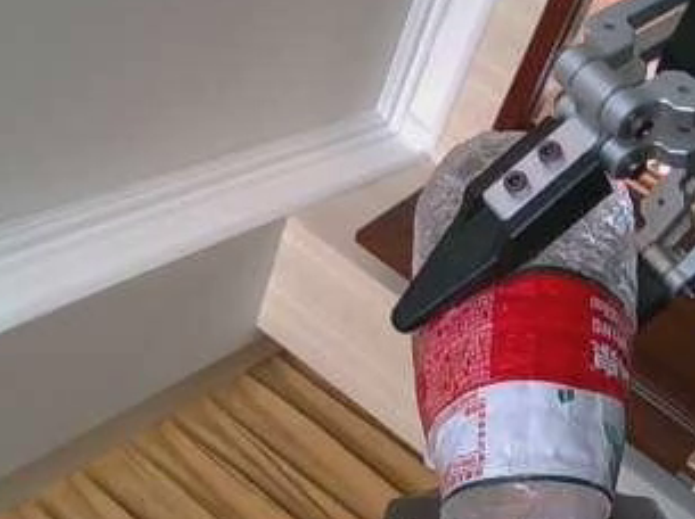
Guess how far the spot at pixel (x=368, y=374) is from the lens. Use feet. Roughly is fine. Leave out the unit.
8
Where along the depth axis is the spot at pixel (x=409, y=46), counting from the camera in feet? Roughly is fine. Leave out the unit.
10
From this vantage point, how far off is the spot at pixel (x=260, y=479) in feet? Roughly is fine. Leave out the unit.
9
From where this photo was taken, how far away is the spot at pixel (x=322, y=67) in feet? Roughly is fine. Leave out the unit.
9
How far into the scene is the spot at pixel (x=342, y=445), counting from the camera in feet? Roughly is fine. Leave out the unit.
10
